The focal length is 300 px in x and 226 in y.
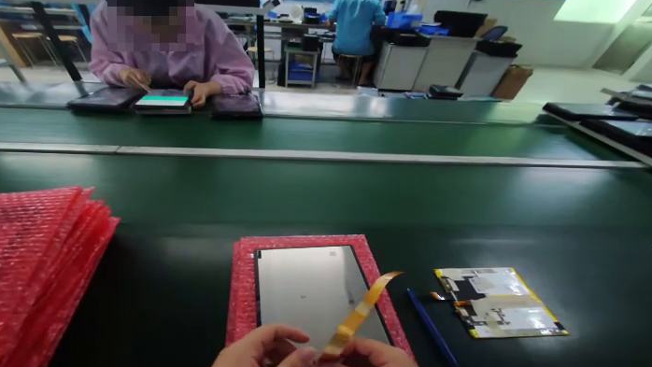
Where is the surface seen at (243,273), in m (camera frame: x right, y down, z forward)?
(-0.115, 0.164, 0.375)

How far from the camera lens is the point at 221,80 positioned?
3.727ft

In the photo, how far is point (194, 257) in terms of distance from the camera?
1150 mm

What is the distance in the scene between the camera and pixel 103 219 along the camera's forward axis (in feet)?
1.23

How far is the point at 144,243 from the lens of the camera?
3.590 feet

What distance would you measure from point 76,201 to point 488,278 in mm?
588

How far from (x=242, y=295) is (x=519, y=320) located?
366mm

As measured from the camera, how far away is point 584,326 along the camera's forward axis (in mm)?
1052

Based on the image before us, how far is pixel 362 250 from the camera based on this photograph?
0.45 metres

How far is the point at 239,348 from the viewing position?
0.21 meters

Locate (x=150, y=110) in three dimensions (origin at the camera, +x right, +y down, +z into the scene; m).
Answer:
(-0.521, -0.273, 0.894)

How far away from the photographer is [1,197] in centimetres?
33.0

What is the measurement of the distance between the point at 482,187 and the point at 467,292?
78.2 centimetres

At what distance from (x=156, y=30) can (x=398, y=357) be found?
1256 millimetres

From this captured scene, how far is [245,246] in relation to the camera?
0.42 m

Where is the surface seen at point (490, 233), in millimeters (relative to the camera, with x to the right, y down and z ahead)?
(619, 265, 1171)
